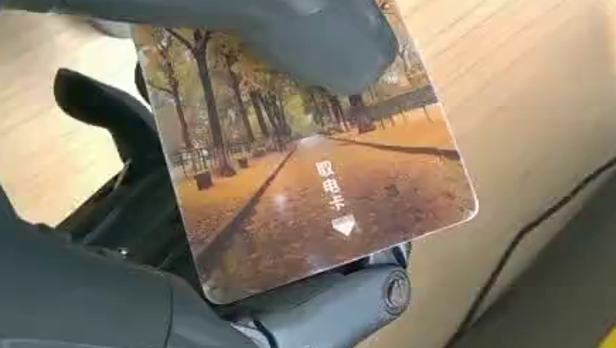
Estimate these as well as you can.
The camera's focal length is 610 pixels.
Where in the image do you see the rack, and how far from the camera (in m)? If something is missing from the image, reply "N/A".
N/A
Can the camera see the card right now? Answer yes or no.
Yes
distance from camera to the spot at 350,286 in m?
Approx. 0.119 m
